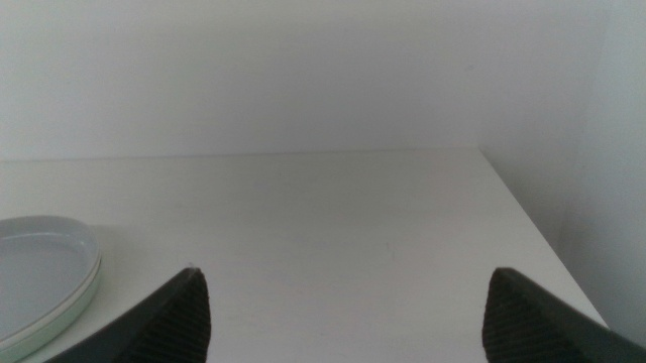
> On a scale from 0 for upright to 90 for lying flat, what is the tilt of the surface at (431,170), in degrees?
90
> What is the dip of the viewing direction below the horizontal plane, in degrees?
27
